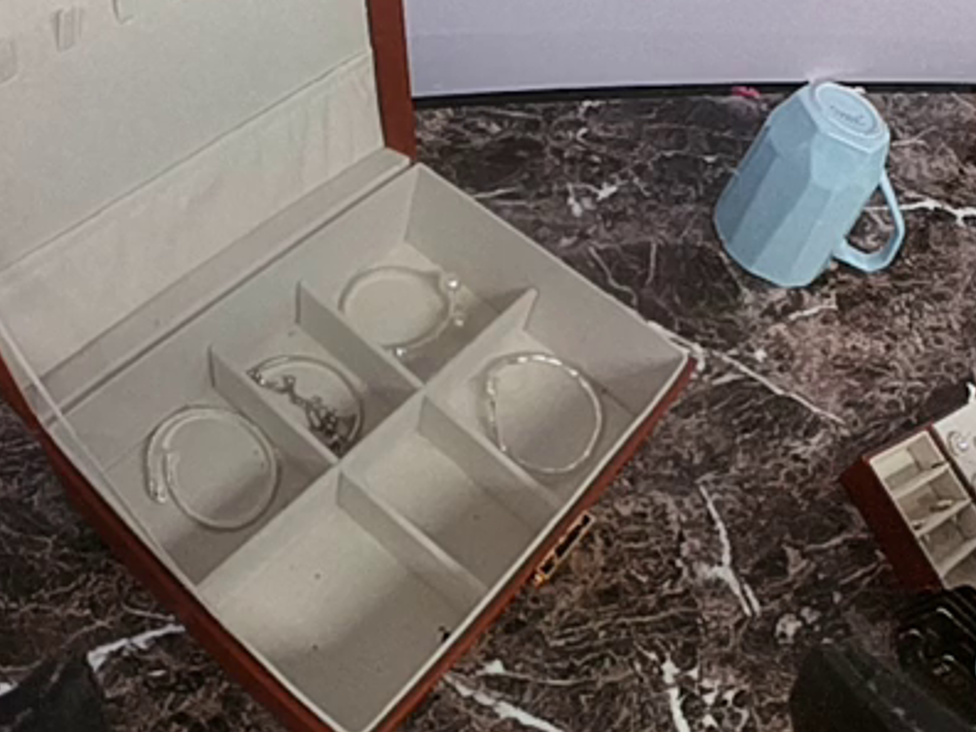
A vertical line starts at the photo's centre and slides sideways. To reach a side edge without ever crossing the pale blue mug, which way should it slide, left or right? left
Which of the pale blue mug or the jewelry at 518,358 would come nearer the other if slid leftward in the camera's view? the pale blue mug
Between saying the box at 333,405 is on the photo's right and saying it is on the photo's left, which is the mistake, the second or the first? the first
